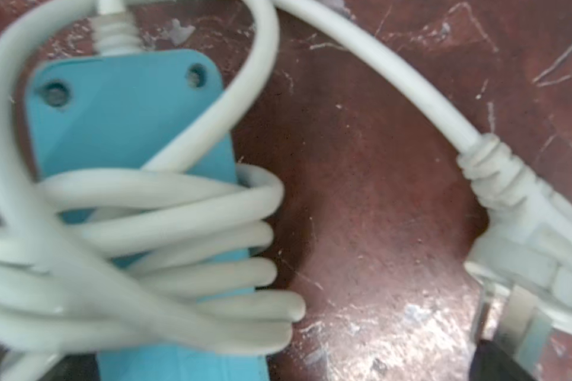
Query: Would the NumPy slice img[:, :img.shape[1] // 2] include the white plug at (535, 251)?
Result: no
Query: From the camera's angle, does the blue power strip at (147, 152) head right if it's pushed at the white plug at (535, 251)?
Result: yes
